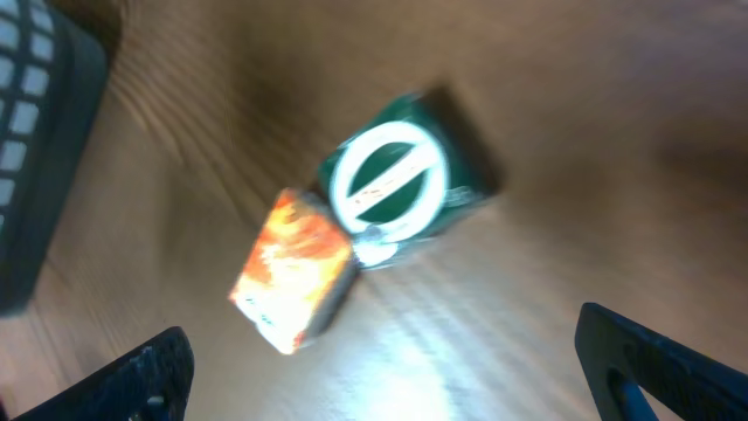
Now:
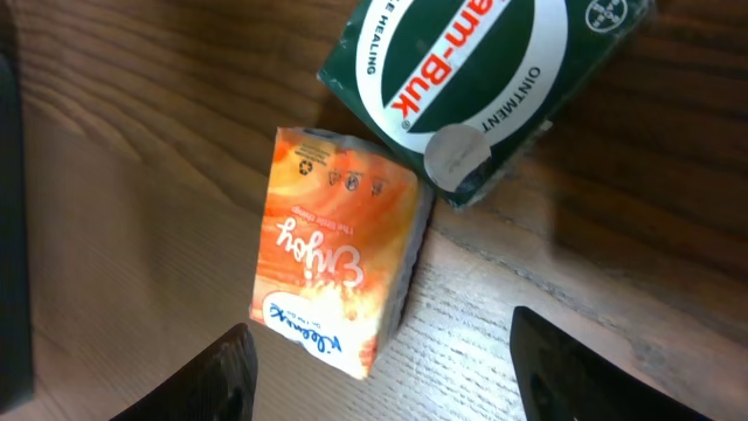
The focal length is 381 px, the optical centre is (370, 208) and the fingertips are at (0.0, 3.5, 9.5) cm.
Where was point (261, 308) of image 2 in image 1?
[238, 293]
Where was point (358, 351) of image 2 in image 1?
[293, 337]
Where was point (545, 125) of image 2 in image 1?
[424, 239]
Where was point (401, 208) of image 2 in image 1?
[339, 259]
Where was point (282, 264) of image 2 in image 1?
[260, 271]
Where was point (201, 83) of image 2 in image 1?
[244, 132]
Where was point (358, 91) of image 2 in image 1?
[334, 185]
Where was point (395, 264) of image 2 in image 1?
[327, 291]
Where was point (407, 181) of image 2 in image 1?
[346, 246]
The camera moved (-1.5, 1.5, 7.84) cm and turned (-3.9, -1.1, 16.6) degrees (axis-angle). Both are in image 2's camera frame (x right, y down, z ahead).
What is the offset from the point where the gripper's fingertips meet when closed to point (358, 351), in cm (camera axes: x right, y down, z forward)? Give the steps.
Same point in image 1: (293, 337)
Lens distortion: small
With the camera's turn undone = (293, 337) rotated by (3.9, 1.1, -16.6) degrees = (337, 324)
Parallax in y = 324 − 351 = -27 px
Pixels from centre = 324 − 208 = 116 px
Depth = (focal length × move down − pixels from centre × move ahead) ÷ parallax = (381 × 1.5 − 116 × 7.84) ÷ (-27) = (571.5 − 909.44) ÷ (-27) = -337.94 ÷ (-27) = 12.5 cm
Right of the camera = (x − centre x) × depth ÷ focal length = (358 − 370) × 12.5 ÷ 381 = -0.4 cm
Down from the camera = (y − centre y) × depth ÷ focal length = (351 − 208) × 12.5 ÷ 381 = 4.7 cm
Offset = (right, down, depth) − fingertips = (-0.4, 4.7, 12.5) − (0.0, 3.5, 9.5) = (-0.4, 1.2, 3.0) cm
Is that point where the fingertips would close? no
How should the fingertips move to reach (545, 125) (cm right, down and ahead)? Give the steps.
Same point in image 1: (424, 239)
Lens distortion: small
With the camera's turn undone = (424, 239) rotated by (3.9, 1.1, -16.6) degrees = (434, 196)
Parallax in x = 434 − 545 = -111 px
Pixels from centre = 434 − 370 = 64 px
Depth = (focal length × move right − pixels from centre × move ahead) ÷ parallax = (381 × (-1.5) − 64 × 7.84) ÷ (-111) = (-571.5 − 501.76) ÷ (-111) = -1073.26 ÷ (-111) = 9.7 cm
Right of the camera = (x − centre x) × depth ÷ focal length = (545 − 370) × 9.7 ÷ 381 = 4.5 cm
Down from the camera = (y − centre y) × depth ÷ focal length = (125 − 208) × 9.7 ÷ 381 = -2.1 cm
Offset = (right, down, depth) − fingertips = (4.5, -2.1, 9.7) − (0.0, 3.5, 9.5) = (4.5, -5.6, 0.2) cm
Is that point where the fingertips would close? no
